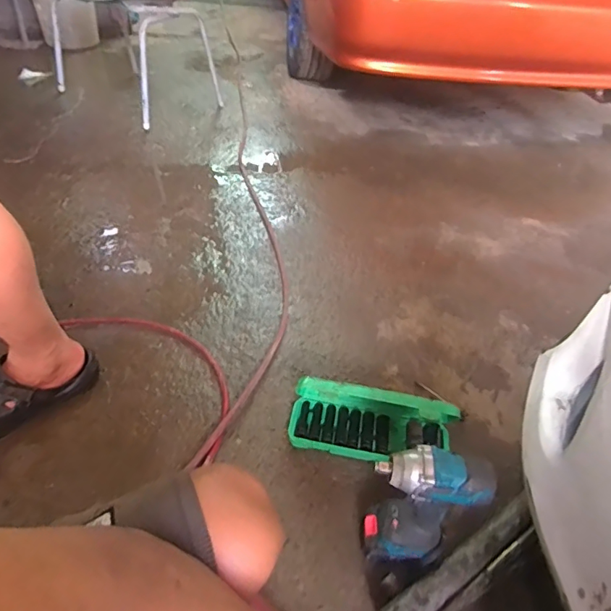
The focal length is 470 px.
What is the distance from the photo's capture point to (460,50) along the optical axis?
5.491 ft

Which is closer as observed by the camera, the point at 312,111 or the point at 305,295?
the point at 305,295

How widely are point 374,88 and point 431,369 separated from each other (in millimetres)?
1694

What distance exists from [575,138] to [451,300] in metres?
1.38

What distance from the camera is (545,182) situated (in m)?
1.78

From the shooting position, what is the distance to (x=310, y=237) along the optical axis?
133.2 centimetres

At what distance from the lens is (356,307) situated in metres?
1.16

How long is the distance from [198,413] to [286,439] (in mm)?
174

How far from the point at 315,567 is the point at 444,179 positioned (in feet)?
4.49

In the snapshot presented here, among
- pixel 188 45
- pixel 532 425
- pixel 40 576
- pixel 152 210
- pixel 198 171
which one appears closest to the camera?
pixel 40 576

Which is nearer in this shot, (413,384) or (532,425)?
(532,425)

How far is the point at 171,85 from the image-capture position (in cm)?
215.5

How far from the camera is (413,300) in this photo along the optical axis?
1.22 metres

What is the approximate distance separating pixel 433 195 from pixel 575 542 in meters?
1.30

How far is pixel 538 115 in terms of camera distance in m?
2.17

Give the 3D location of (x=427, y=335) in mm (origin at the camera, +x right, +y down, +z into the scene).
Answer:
(285, 70, 1106)

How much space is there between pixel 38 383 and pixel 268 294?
0.52 meters

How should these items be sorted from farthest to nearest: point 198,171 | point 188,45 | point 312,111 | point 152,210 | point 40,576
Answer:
point 188,45 > point 312,111 > point 198,171 > point 152,210 > point 40,576

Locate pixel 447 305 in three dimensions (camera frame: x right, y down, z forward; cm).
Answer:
(36.4, -0.1, 121.7)

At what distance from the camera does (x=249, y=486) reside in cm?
36.9

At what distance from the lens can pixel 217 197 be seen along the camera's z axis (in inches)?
58.21

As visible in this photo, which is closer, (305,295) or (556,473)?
(556,473)

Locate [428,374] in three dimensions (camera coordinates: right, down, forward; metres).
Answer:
(0.264, 0.148, 1.015)
